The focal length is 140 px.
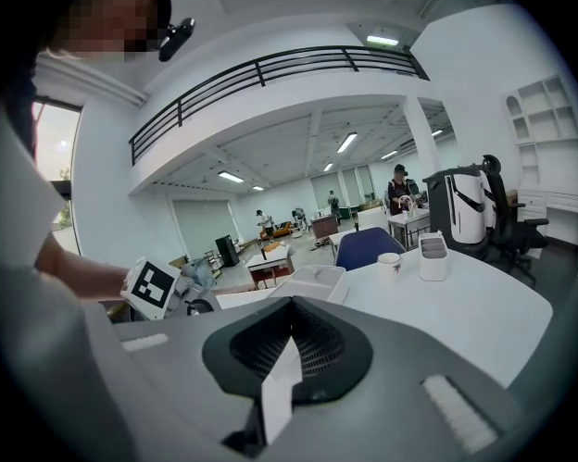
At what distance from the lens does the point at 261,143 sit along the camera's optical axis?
2590 millimetres

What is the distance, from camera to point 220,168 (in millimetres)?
3192

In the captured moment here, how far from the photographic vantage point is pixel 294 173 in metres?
4.785

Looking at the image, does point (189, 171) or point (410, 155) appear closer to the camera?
point (189, 171)

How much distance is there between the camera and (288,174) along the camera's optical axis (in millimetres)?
4826

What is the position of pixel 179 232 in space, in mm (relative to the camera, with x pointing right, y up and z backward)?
(-2823, -56, -3094)

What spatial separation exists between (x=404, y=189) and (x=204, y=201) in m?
5.521

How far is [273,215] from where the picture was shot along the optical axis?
532.3cm

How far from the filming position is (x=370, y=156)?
14.423 feet

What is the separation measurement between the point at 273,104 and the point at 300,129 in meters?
1.140

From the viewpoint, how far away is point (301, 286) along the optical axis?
1.431 feet

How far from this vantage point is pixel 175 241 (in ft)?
9.669

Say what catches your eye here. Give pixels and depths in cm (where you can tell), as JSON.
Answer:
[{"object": "white cup", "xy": [388, 265], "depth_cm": 37.2}, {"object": "grey slotted holder", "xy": [432, 255]}]

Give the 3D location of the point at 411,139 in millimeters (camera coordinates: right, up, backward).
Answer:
(4023, 3026, -3151)

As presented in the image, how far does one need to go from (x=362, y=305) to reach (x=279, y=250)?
184.3 cm

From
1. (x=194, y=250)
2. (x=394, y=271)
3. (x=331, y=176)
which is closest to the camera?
(x=394, y=271)

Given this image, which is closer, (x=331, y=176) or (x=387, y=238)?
(x=387, y=238)

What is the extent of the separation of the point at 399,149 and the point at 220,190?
6.912 m
